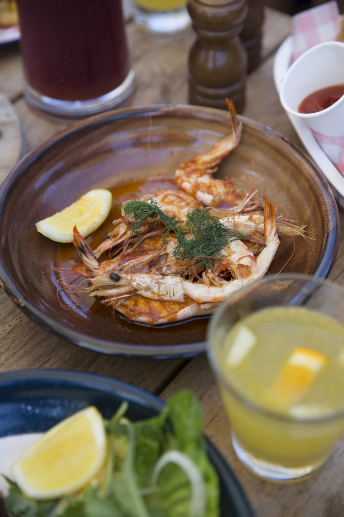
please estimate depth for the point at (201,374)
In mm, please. 447mm
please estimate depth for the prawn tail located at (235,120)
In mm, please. 527mm
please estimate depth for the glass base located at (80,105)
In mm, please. 611mm
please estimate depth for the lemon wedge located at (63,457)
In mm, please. 376mm
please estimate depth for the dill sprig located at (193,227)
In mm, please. 485mm
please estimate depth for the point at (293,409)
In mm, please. 357mm
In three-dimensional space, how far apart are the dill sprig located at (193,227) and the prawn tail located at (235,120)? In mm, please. 99mm
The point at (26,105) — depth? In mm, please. 639mm
